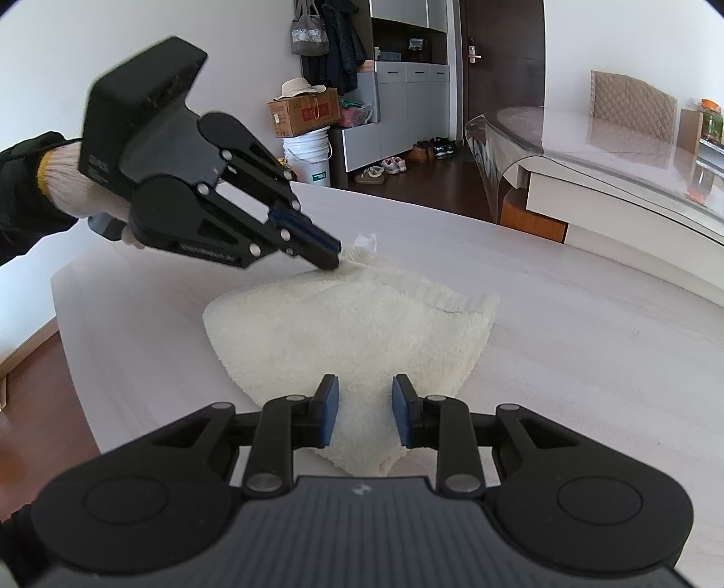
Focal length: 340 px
> For this image, determine the depth of pixel x=415, y=233. Answer in m. Answer in JSON.
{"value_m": 0.337}
> I want to know how far pixel x=415, y=233 is from pixel x=403, y=101. Answer in m. Answer in JSON.
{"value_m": 2.625}
> Can you tell how far pixel x=108, y=431 is from the camera? Answer in m. Answer in JSON.
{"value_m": 0.156}
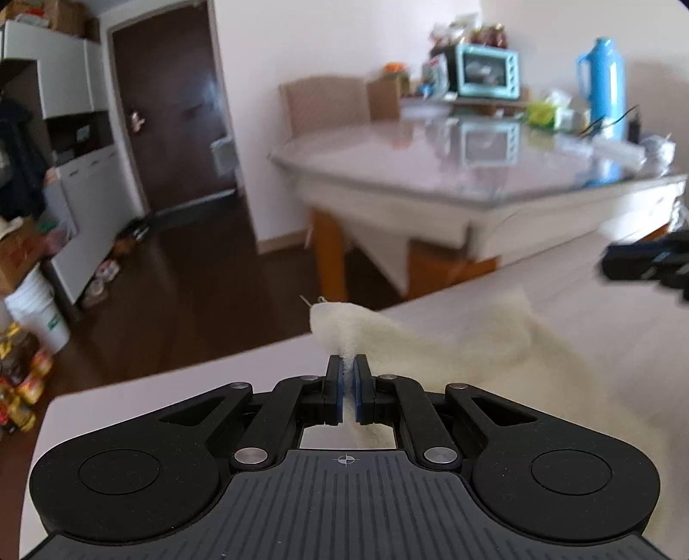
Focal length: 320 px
> For this image, determine the depth of pixel x=146, y=180. Answer in m. Answer in JSON.
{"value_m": 2.752}
> I want to know how far pixel x=592, y=393 is from pixel x=146, y=180. Answer in m. Answer in JSON.
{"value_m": 3.608}
> Can you tell how far pixel x=85, y=382 is from the camera? Answer in m. Answer in JSON.
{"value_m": 1.096}
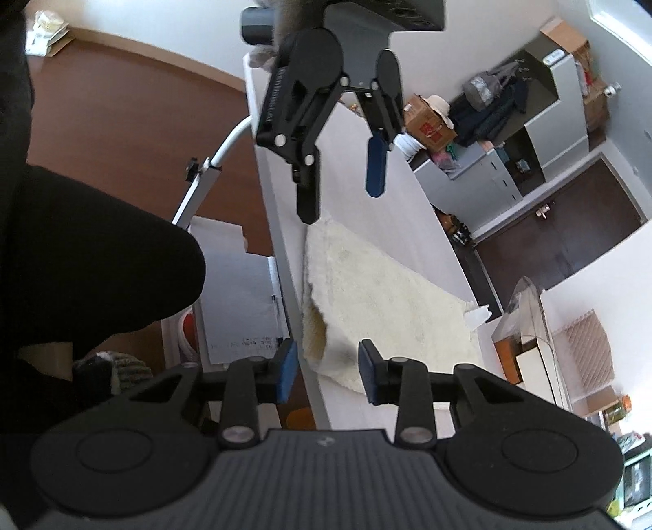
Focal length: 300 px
> For this image, determine the depth of pixel x=437, y=108. Answer in m. Answer in JSON.
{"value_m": 1.858}
> I want to know how far pixel x=253, y=434 is from pixel x=106, y=165. Answer in m. Answer in JSON.
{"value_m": 1.147}
> Can you tell how far pixel x=373, y=151 is from the camera? Answer in m. Answer in JSON.
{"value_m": 0.242}
